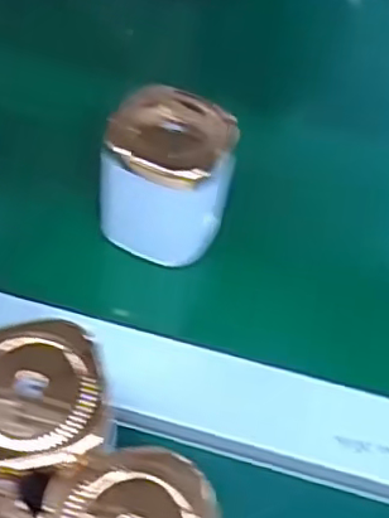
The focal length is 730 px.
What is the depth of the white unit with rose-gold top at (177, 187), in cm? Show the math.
Opposite edges: (169, 86), (169, 267)
Physical span: about 8.9 cm
Apparent span = 267 - 86 = 181 px
Distance from the camera = focal length * physical span / apparent span = 730 * 8.9 / 181 = 35.9 cm
